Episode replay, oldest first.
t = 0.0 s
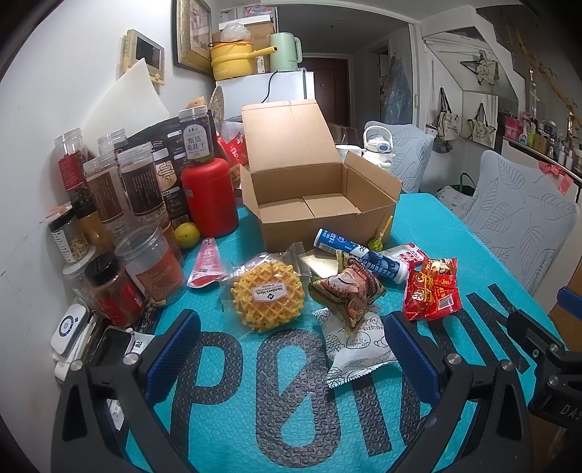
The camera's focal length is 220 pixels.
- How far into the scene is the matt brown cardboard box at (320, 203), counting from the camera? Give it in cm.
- About 53.5 cm
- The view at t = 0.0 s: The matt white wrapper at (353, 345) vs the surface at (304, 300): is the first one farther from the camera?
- Nope
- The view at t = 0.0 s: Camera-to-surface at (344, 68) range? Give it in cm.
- About 288.9 cm
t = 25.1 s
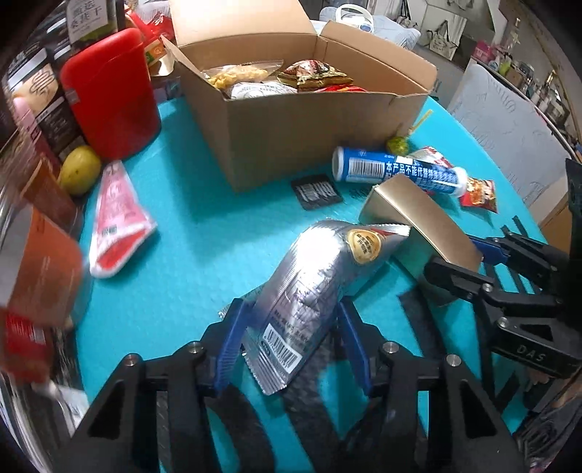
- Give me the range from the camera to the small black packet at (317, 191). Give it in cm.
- About 19.0 cm
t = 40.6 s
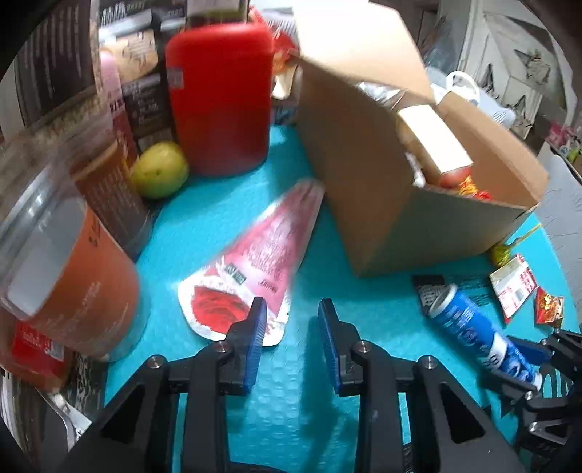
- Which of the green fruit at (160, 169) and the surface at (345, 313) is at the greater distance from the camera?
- The green fruit at (160, 169)
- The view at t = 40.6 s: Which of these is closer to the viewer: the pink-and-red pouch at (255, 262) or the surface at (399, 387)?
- The surface at (399, 387)
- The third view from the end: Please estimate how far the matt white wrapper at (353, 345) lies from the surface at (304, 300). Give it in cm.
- About 11.2 cm
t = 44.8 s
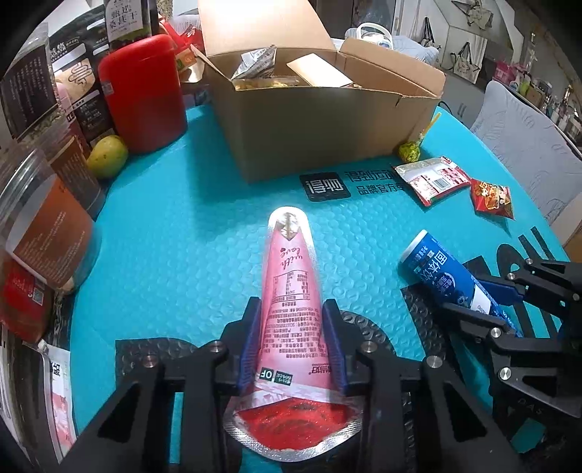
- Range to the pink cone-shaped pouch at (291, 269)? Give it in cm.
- About 13.1 cm
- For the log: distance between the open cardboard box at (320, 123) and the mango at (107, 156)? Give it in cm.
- About 24.2 cm
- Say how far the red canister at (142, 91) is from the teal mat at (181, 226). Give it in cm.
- About 18.0 cm
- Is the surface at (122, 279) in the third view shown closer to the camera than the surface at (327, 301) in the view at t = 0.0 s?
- Yep
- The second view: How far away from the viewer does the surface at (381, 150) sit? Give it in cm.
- About 23.2 cm
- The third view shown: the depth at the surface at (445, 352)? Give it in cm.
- About 12.8 cm
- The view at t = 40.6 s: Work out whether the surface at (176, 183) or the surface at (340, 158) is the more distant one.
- The surface at (176, 183)
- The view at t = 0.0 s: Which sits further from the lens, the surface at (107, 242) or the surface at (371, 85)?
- The surface at (371, 85)
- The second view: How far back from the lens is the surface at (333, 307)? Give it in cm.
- About 10.7 cm
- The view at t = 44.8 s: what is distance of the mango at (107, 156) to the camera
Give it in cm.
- About 18.2 cm
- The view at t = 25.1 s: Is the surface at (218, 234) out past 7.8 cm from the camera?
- Yep
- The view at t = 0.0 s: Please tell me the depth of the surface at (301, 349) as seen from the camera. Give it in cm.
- About 24.5 cm
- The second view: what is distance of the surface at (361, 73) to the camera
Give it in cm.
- About 24.1 cm
